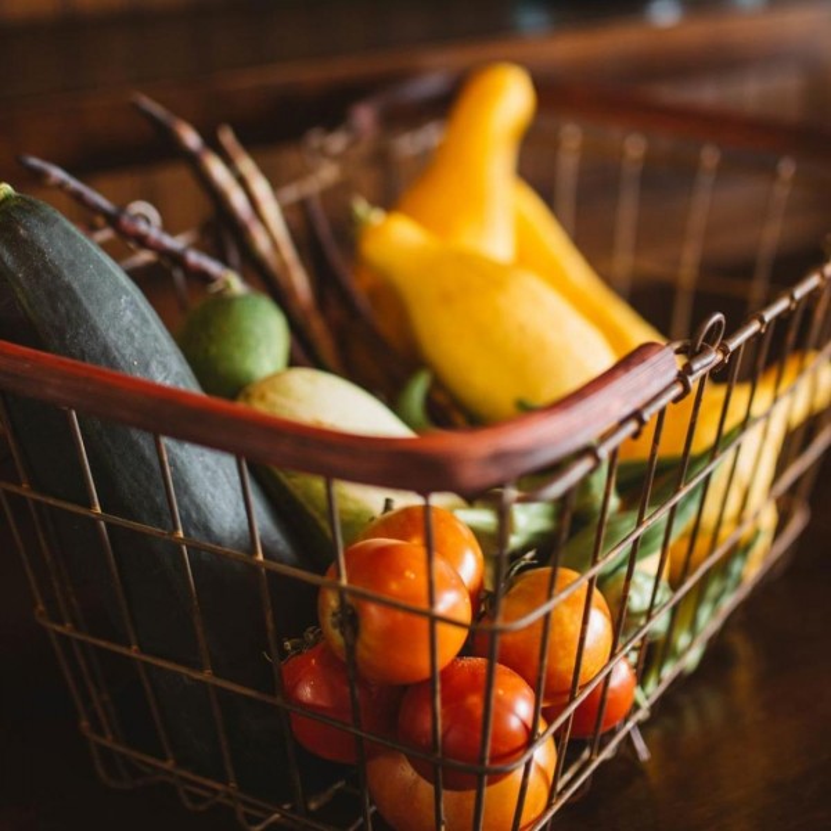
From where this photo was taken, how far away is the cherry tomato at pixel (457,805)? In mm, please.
486 millimeters
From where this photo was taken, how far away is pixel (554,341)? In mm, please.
653 millimeters
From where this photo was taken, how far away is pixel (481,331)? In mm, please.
664 millimeters
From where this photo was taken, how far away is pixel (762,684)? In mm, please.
623 millimeters
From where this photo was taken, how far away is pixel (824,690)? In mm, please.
618 millimeters
